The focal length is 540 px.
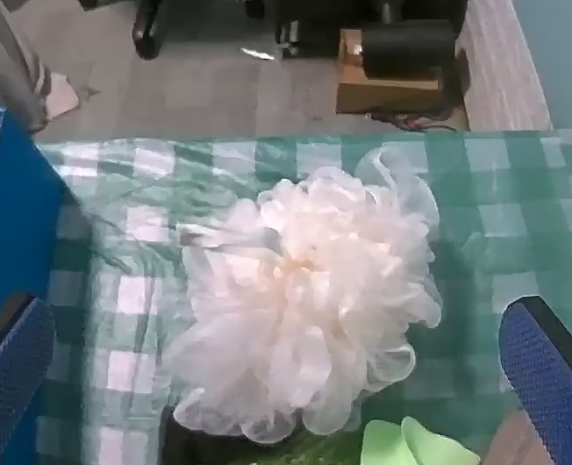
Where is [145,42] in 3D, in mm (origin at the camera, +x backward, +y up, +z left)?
(-1370, 508, 385)

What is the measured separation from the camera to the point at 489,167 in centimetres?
42.6

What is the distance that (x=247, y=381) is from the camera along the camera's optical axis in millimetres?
280

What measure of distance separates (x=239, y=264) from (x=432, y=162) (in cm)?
22.5

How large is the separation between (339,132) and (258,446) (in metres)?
1.035

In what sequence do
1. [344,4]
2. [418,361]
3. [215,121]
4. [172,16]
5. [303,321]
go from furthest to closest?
[172,16], [215,121], [344,4], [418,361], [303,321]

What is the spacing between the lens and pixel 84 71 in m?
1.422

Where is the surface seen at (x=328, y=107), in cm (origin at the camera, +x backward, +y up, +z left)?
(-131.0, 30.7, -10.6)

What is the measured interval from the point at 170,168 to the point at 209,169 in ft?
0.110

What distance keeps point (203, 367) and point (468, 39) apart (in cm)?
114.7

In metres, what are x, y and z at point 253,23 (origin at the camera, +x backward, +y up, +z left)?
(-1.440, 0.585, 0.093)

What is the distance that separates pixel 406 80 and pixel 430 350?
0.957m

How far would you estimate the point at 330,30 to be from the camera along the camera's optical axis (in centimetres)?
126.7

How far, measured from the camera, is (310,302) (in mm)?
268

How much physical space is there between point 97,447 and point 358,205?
0.840ft

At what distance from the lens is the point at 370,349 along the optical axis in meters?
0.278

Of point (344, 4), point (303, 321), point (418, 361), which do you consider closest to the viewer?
point (303, 321)

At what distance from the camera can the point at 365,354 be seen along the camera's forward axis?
0.275 m

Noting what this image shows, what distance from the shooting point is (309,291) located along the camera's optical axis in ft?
0.883

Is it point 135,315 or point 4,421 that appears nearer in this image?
point 4,421

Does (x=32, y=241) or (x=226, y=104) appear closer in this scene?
(x=32, y=241)

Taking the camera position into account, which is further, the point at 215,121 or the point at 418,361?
the point at 215,121

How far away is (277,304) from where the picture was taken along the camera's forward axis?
10.63 inches
